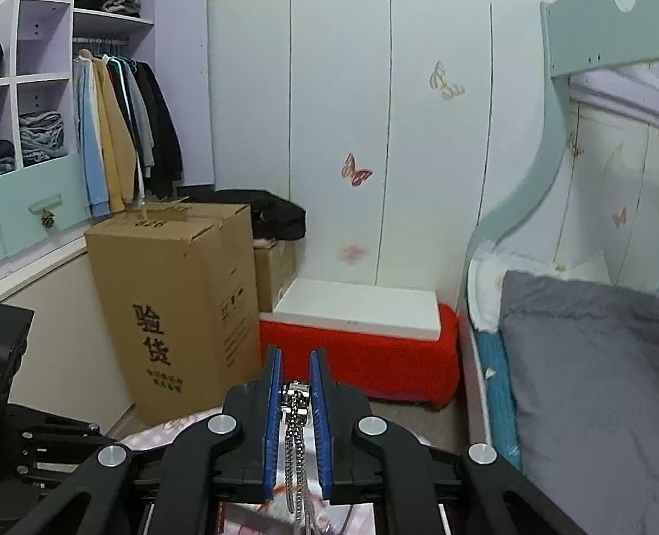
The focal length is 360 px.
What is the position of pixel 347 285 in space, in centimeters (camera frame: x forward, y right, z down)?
(155.2, 7.7, 7.6)

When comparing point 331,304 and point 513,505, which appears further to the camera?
point 331,304

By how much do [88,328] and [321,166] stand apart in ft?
3.477

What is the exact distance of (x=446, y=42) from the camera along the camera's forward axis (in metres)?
1.096

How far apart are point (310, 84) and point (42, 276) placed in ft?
3.806

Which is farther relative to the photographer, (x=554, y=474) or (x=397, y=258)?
(x=397, y=258)

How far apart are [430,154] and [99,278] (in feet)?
4.084

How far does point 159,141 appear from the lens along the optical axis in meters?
1.228

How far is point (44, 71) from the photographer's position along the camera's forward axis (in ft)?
2.661

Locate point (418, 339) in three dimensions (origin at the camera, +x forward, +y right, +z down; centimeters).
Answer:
(125.2, 32.6, 25.8)

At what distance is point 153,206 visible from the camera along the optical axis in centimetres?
112.4

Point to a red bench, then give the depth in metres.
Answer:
[370, 349], 1.252 metres

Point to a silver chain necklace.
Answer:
[299, 460]

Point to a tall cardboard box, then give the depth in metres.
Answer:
(179, 308), 0.908 metres

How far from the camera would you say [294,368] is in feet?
4.396

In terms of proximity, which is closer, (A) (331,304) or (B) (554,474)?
(B) (554,474)

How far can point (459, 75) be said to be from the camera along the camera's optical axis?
113.9cm

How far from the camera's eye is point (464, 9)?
1.022 meters

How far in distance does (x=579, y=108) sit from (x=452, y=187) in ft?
2.195

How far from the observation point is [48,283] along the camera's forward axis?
2.596 feet
